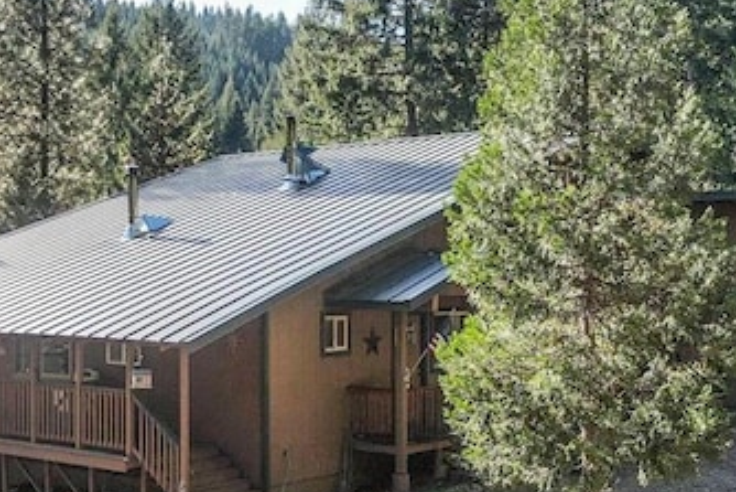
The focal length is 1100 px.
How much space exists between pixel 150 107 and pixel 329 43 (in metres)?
9.75

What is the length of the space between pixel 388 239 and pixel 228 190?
220 inches

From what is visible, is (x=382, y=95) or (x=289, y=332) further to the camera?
(x=382, y=95)

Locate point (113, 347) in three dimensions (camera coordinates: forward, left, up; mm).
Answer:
(15689, 3561, -1431)

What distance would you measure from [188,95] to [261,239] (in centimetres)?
3045

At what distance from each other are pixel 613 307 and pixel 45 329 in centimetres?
696

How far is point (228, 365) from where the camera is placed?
14.3 meters

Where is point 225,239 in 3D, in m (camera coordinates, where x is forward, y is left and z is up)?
(15.89, 2.02, 0.09)

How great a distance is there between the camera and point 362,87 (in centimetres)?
3211

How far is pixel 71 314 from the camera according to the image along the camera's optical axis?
45.2ft

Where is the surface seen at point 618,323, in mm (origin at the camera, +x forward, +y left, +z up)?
(9882, -2278, -702)

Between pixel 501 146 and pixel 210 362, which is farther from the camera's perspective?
pixel 210 362

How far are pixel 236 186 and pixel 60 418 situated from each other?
6.00 metres

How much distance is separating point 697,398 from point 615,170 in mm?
2160

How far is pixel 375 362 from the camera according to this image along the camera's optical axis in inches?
593

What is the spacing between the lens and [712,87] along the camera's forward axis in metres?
28.3

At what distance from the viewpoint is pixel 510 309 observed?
10.2 m

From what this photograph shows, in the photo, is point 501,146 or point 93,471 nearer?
point 501,146

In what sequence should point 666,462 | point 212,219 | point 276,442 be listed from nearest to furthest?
point 666,462, point 276,442, point 212,219

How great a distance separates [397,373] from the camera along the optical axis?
14203mm

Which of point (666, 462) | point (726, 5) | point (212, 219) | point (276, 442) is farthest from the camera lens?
point (726, 5)

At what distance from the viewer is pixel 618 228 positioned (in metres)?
9.79

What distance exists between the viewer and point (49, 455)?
14342 millimetres
